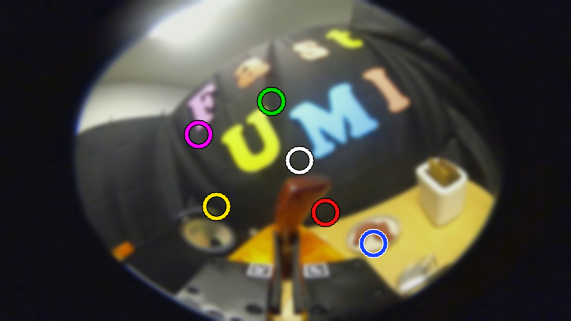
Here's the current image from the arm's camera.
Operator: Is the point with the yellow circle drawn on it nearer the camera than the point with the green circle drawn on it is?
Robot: Nope.
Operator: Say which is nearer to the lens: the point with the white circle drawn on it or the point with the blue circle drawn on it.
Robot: The point with the blue circle drawn on it.
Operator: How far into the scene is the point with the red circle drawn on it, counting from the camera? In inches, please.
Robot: 28.0 inches.
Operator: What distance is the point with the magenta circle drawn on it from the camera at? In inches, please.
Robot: 33.8 inches.
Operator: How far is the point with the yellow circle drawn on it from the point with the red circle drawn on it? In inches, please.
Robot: 29.1 inches.
